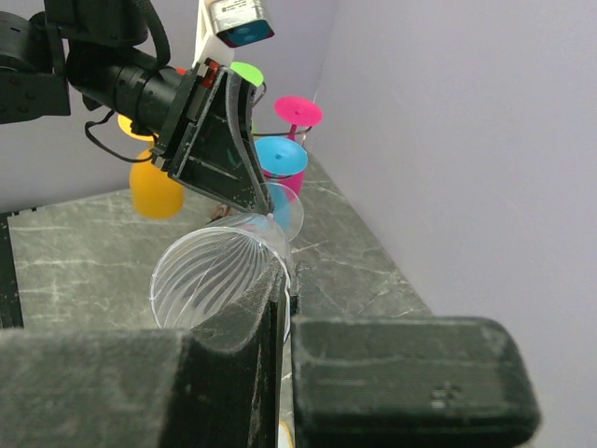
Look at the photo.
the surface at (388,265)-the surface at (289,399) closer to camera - The surface at (289,399).
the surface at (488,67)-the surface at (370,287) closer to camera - The surface at (488,67).
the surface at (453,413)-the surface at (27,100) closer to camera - The surface at (453,413).
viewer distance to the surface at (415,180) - 73.4 centimetres.
